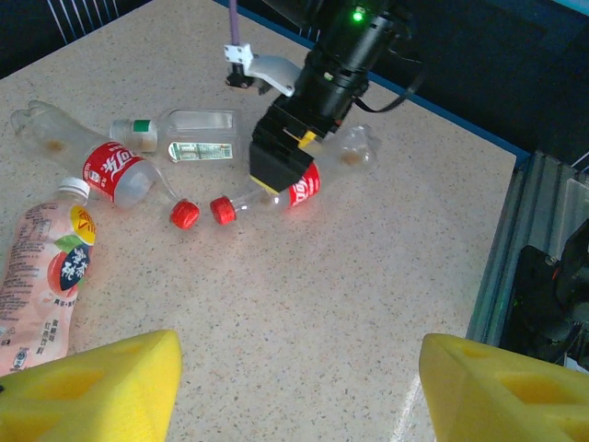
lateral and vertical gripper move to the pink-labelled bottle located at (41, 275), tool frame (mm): left by 229, down by 114
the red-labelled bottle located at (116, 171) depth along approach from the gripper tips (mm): 293
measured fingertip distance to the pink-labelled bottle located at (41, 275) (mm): 316
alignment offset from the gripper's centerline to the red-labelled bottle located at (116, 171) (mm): left by 198, down by 54
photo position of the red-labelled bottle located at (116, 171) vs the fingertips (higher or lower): higher
